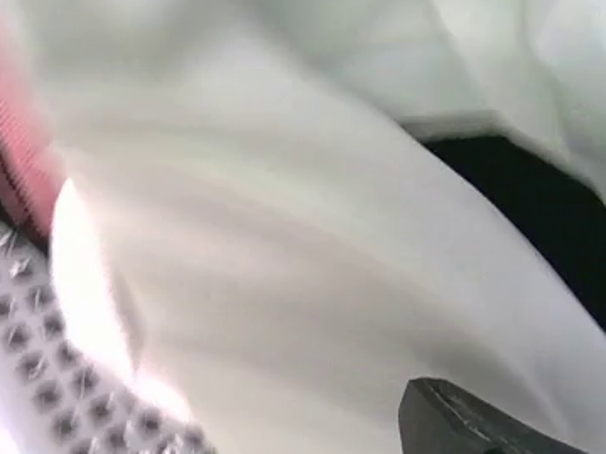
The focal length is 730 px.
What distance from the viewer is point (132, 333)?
0.21 metres

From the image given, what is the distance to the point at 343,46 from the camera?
0.480 ft

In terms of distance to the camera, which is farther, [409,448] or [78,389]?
[78,389]

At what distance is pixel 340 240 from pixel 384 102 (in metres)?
0.03

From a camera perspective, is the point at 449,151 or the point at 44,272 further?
the point at 44,272

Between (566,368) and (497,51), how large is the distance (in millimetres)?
62

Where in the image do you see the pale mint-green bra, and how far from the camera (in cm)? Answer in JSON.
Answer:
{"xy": [252, 282], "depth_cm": 16.5}

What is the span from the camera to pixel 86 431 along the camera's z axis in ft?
0.67

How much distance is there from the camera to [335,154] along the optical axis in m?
0.14

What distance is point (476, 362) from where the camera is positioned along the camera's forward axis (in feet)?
0.49

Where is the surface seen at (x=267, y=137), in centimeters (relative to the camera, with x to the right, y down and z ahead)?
(-0.7, -1.6, 14.0)

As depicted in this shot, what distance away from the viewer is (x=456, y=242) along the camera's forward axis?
0.468 ft

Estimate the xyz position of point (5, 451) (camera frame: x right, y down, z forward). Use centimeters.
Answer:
(-8.3, 6.3, 19.3)

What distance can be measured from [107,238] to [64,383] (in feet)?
0.22

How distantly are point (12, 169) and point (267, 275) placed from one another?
0.373 ft

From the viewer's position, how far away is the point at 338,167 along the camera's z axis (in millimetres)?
141

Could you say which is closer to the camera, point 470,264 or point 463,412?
point 463,412

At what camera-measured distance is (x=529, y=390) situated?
14.7cm
